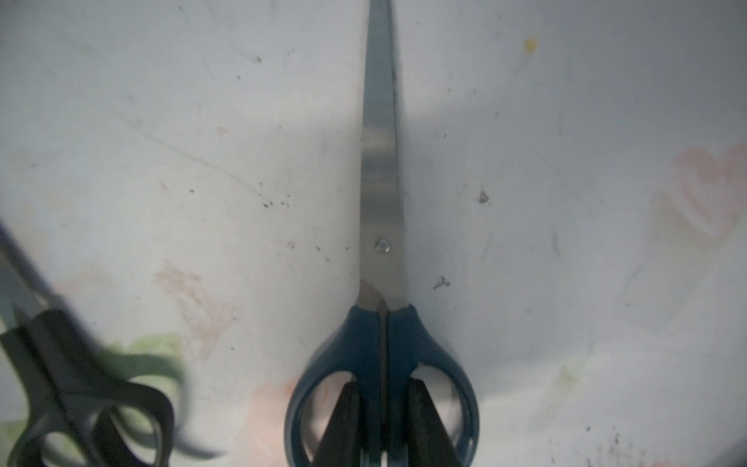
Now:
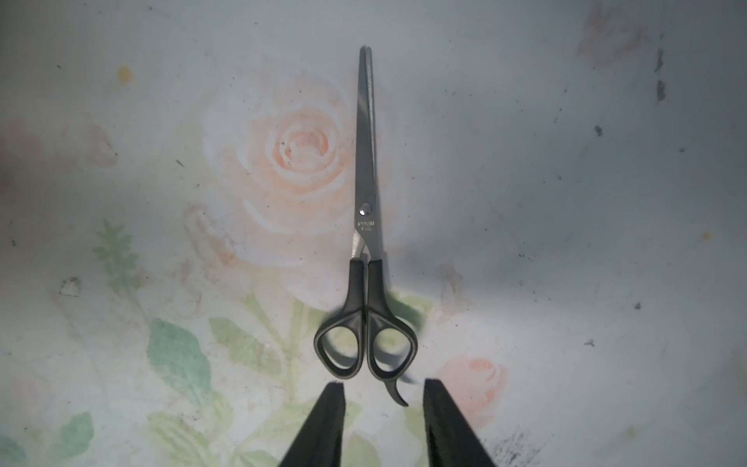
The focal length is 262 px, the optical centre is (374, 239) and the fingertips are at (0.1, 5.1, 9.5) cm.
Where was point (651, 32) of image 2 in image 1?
out of view
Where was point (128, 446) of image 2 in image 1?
out of view
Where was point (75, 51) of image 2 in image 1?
out of view
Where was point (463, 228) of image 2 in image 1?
[157, 205]
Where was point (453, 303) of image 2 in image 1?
[208, 320]
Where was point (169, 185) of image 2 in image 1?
out of view
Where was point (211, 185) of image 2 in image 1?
out of view
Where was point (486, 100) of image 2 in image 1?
out of view
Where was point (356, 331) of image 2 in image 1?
[65, 430]
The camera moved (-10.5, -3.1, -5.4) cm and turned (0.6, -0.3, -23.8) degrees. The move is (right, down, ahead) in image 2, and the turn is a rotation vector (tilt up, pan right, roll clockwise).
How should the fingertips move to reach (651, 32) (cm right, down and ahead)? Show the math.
In image 1: out of view, so can't triangulate
Estimated depth: about 12.5 cm
Right of the camera: about 13.2 cm
Down from the camera: about -9.3 cm
Offset = (right, down, depth) - fingertips = (13.2, -9.3, 12.5) - (0.1, 5.1, 9.5) = (13.1, -14.4, 3.0) cm
If I closed now, would that point be between the fingertips? no
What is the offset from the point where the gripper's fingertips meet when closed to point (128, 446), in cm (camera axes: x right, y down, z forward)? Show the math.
In image 1: out of view, so can't triangulate
Estimated depth: about 15.6 cm
Right of the camera: about -14.8 cm
Down from the camera: about 11.5 cm
Offset = (right, down, depth) - fingertips = (-14.8, 11.5, 15.6) - (0.1, 5.1, 9.5) = (-14.9, 6.4, 6.1) cm
If I closed now, would that point be between the fingertips? no
